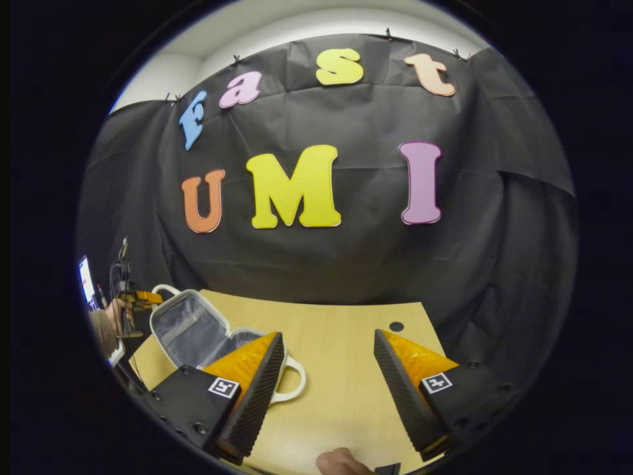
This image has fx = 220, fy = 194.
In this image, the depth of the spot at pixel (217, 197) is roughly 839 millimetres.
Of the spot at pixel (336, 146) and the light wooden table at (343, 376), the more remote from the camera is the spot at pixel (336, 146).
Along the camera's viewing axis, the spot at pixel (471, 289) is 701 millimetres out.
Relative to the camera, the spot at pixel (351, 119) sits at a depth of 649 millimetres.
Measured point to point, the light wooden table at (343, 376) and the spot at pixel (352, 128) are 869 millimetres apart.
